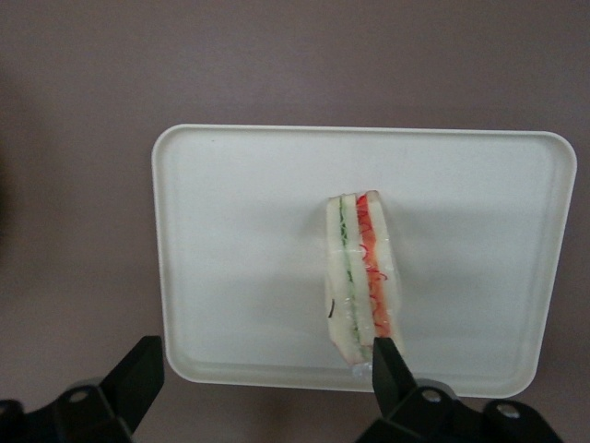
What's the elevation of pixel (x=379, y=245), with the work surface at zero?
4.4 centimeters
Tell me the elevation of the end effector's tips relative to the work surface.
19.1 centimeters
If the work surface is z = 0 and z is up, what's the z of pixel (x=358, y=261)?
5.4 centimeters
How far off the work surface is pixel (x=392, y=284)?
6.5 centimeters
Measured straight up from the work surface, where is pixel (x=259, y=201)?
0.0 centimeters
